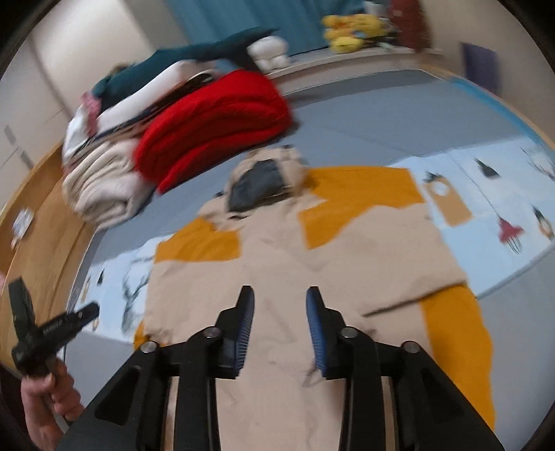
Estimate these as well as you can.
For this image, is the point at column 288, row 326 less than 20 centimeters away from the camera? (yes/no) No.
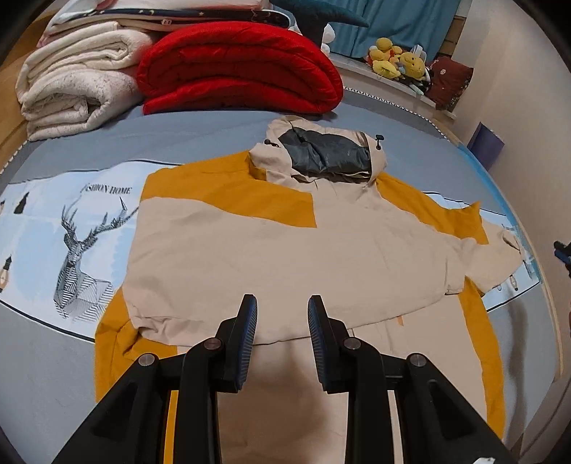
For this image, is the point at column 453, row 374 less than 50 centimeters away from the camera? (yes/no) Yes.
